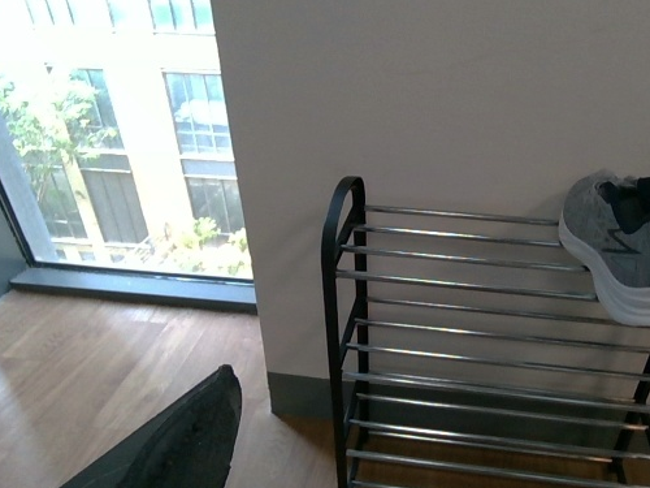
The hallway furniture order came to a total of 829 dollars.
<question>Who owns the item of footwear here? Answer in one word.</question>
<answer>Unknown</answer>
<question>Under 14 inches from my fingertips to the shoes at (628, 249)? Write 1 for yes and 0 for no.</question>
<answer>0</answer>
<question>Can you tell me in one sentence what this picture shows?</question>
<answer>A grey sneaker sits on a metal rack against a plain wall, next to a window that looks out on a building and some greenery.</answer>
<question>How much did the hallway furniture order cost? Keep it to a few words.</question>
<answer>829 dollars</answer>
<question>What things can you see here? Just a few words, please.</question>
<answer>Rack, sneaker, window, wall, wood-look floor, plants outside</answer>
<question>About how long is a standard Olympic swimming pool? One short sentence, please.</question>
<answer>An Olympic swimming pool is 50 metres long.</answer>
